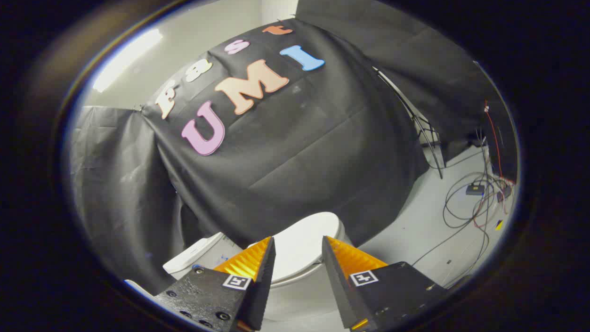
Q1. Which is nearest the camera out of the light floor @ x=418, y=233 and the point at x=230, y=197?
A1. The light floor @ x=418, y=233.

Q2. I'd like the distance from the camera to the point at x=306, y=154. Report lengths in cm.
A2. 70.9 centimetres.

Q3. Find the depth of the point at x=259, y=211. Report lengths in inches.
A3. 29.3 inches.

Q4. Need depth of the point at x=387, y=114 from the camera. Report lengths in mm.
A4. 676 millimetres.

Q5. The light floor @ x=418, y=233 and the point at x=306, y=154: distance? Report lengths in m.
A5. 0.681 metres.

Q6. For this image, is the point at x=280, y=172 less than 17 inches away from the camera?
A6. Nope.

